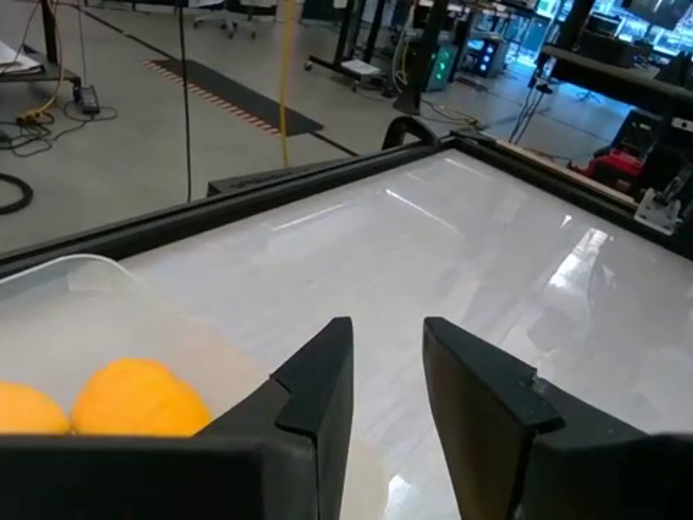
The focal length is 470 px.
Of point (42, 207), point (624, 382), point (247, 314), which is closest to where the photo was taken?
point (247, 314)

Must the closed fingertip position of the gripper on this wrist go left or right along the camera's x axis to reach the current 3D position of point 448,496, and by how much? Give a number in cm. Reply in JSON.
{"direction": "right", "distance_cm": 4.4}

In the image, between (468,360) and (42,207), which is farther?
(42,207)

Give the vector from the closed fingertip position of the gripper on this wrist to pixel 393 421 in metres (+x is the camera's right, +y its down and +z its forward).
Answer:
(0.018, 0.075, 0.166)

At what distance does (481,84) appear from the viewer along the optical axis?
500.8 cm

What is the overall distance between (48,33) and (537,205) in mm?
3037

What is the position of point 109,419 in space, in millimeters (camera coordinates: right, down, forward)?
(-92, 62, 180)

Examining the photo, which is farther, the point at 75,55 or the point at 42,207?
the point at 75,55

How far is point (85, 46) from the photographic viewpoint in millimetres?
3441

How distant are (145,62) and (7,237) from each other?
239.2 cm

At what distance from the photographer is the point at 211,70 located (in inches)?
145.10

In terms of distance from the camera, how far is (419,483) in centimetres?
24.5

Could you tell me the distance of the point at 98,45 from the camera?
3.52m

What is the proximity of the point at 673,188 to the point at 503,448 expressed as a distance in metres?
0.78

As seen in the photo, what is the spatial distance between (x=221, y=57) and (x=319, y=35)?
1.53 m

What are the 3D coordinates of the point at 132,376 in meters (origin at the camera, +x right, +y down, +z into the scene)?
(-0.088, 0.048, 0.191)

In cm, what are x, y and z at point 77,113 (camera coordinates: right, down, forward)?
(-144.3, -78.6, 249.1)

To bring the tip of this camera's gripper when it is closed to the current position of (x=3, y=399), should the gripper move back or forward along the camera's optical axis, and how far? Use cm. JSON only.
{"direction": "forward", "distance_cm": 6.3}

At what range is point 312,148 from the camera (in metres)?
2.90

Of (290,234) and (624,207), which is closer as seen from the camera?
(290,234)

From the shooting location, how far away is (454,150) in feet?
2.40

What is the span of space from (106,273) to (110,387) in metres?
0.13

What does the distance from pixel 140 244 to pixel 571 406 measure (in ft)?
1.11

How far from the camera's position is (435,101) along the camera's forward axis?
427.0cm

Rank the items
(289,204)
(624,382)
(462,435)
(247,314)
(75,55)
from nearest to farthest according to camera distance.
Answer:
(462,435) < (247,314) < (624,382) < (289,204) < (75,55)

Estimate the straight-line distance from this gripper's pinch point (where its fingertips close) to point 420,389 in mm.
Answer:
206

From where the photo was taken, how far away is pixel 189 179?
6.915ft
